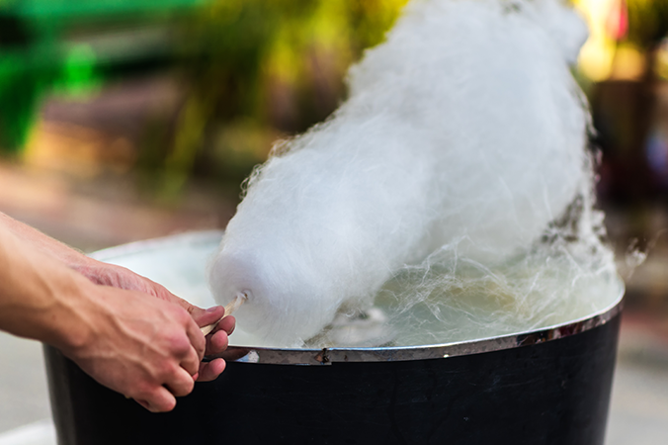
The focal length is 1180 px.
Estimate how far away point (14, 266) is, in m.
0.95
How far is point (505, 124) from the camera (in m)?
1.25
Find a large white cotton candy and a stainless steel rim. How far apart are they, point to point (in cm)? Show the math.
Large white cotton candy: pixel (417, 161), depth ≈ 122.0 cm
Stainless steel rim: pixel (375, 353), depth ≈ 106.4 cm
Gap across the image ≈ 18.2 cm
Depth gap = 122.0 - 106.4 = 15.6 cm
Total distance = √(gap across the image² + depth gap²) = √(18.2² + 15.6²) = 24.0 cm
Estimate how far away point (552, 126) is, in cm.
126.0
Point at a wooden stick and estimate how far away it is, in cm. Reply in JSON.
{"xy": [226, 313], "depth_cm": 106.8}
